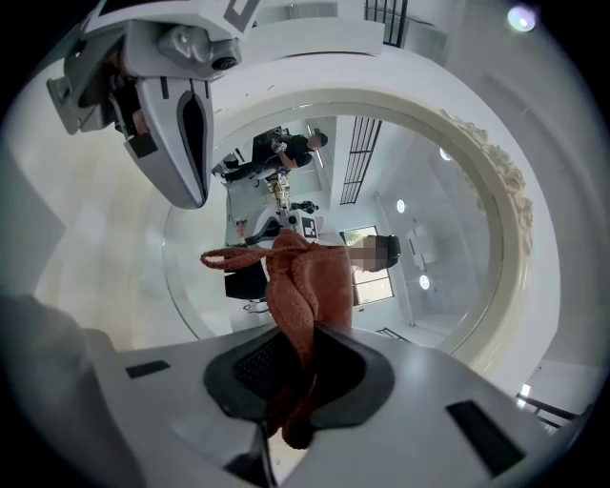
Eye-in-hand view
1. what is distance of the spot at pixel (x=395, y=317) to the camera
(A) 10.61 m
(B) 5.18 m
(B) 5.18 m
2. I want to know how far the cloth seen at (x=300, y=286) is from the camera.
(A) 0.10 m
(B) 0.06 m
(A) 0.10 m
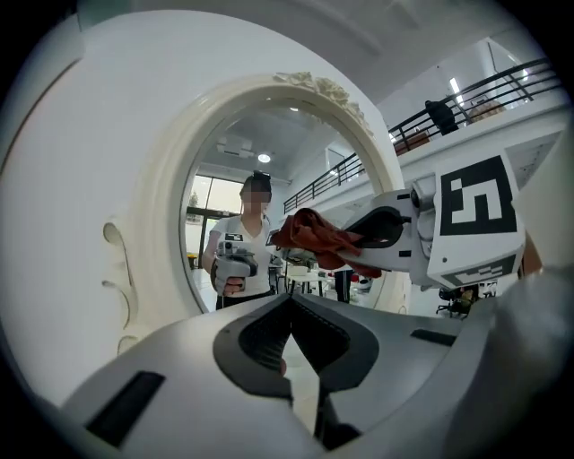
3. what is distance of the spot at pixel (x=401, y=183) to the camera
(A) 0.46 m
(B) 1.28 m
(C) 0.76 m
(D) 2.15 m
(A) 0.46 m
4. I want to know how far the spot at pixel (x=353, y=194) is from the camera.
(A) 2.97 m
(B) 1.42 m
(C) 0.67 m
(A) 2.97 m
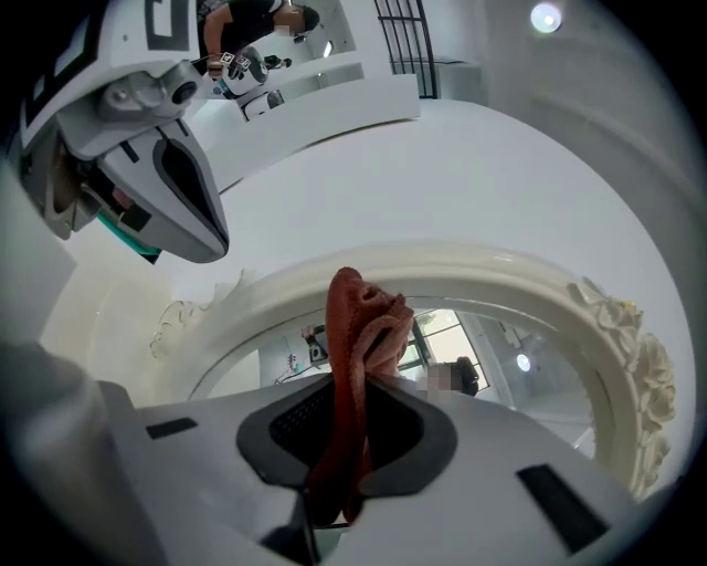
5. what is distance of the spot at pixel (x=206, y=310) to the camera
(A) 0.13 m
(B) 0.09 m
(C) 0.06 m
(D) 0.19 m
(D) 0.19 m
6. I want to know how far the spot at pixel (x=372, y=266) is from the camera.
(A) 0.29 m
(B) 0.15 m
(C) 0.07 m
(B) 0.15 m
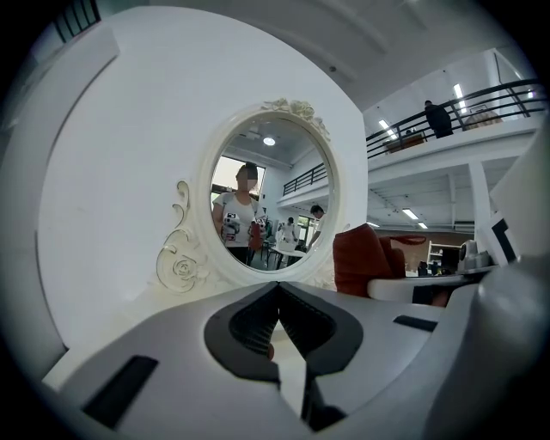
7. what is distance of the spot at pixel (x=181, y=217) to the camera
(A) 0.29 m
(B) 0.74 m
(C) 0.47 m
(A) 0.29 m
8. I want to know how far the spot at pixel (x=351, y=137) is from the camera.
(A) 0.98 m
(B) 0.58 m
(B) 0.58 m
